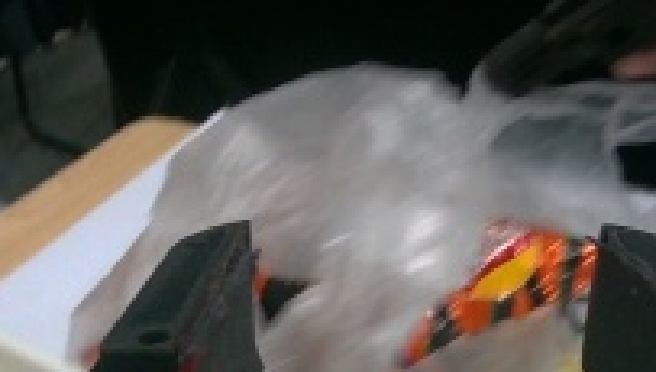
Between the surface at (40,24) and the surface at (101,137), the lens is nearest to the surface at (40,24).
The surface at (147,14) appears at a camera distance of 5.0ft.
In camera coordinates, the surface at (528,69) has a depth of 1.1ft.
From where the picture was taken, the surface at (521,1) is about 4.1ft away.
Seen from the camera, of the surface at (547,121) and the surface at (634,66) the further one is the surface at (547,121).
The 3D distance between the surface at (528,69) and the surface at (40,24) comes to 5.0ft.
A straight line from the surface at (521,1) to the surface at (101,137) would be 3.9ft long.
